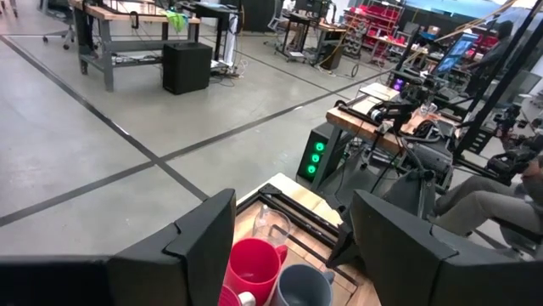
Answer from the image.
How far back from the lens is the spot at pixel (221, 152)? A rough figure will do. Tell me briefly. About 2.7 m.
How far back from the lens is the spot at pixel (162, 18)? A rough figure will do. Tell me briefly. About 3.2 m.
How far back from the lens is the spot at pixel (243, 56)? A rough figure will do. Tell me briefly. About 5.8 m.
How far back from the lens is the spot at pixel (203, 168)? A rough figure will do. Tell me briefly. About 2.4 m.
How far back from the lens is the spot at pixel (128, 123)? A rough figure will do. Tell me briefly. About 2.7 m.
How far back from the lens is the spot at pixel (187, 25)? A rough figure will do. Tell me briefly. About 3.6 m.
